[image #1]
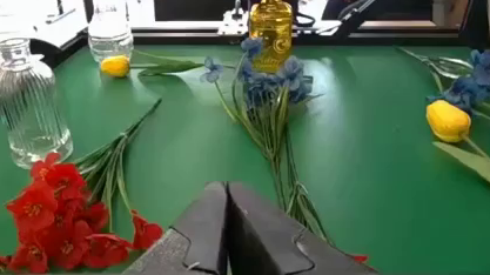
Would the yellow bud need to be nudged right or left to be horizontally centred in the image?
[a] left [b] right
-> a
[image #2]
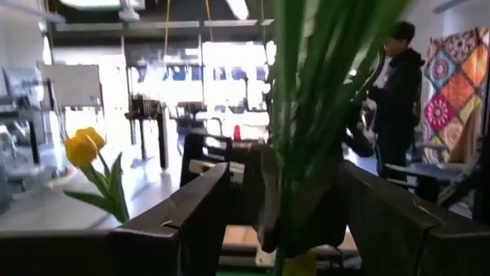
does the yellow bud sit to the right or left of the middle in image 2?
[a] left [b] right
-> a
